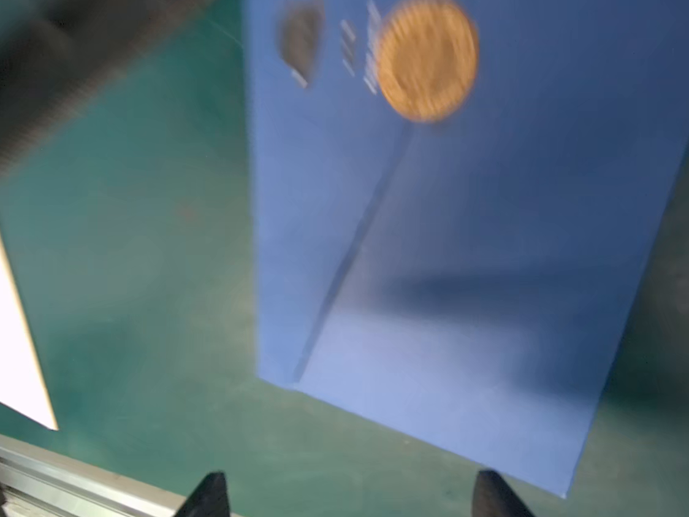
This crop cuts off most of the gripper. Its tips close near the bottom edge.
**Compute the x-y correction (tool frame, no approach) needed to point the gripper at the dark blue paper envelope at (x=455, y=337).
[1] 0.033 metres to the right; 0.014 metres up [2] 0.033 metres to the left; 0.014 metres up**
1

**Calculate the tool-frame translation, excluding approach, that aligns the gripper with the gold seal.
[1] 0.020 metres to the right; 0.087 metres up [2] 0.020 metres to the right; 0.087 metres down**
1

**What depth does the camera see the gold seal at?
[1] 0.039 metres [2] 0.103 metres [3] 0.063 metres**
2

